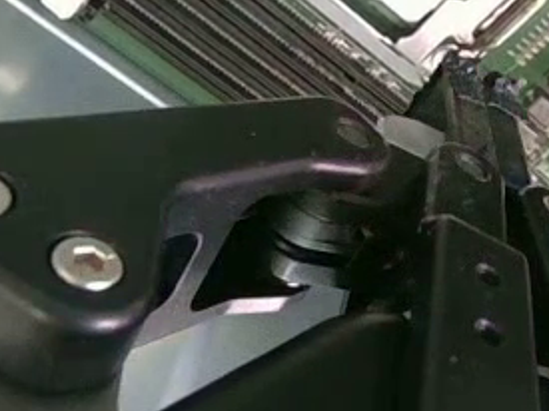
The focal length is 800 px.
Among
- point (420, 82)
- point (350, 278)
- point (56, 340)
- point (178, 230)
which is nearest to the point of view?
point (56, 340)

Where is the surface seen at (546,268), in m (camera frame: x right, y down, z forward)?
(0.036, 0.009, 0.103)

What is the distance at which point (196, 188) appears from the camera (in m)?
0.089

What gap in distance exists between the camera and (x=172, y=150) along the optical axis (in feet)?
0.299

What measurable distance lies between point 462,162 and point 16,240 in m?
0.068

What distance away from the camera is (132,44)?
0.247m

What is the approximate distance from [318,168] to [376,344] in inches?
1.07

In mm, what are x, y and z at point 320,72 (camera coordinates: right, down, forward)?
(14, -41, 243)

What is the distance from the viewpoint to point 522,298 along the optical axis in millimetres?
89

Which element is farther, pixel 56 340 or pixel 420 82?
pixel 420 82

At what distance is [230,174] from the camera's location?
9.3cm

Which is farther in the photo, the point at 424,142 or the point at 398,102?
the point at 398,102

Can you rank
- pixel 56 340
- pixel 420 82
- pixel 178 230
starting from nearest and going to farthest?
pixel 56 340
pixel 178 230
pixel 420 82

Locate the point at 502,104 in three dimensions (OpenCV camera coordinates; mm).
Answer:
(44, -19, 147)

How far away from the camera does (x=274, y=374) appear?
7.6cm

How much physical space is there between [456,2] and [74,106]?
110 millimetres

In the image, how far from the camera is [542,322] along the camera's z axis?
0.332 ft

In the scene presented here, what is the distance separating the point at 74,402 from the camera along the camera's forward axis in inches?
2.92

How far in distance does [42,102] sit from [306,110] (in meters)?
0.132

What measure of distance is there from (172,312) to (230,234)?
16 millimetres

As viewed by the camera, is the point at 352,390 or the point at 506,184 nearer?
the point at 352,390

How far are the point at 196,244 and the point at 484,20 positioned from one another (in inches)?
5.98

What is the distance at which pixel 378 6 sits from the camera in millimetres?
223
